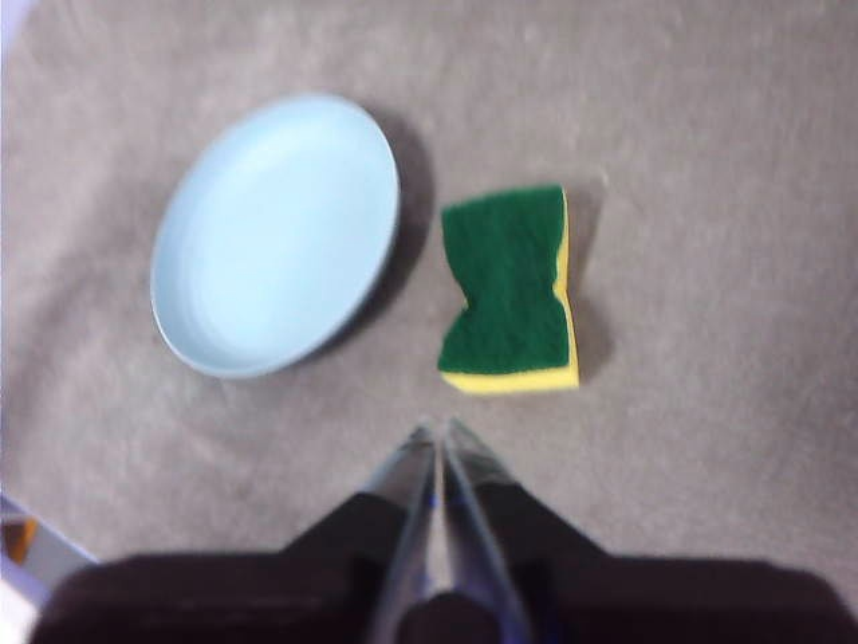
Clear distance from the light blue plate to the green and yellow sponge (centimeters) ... 3.8 cm
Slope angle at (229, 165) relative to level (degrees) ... 23 deg
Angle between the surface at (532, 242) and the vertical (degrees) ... 76 deg
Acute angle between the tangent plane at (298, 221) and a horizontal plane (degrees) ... 1 deg
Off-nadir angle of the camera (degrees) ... 33 deg
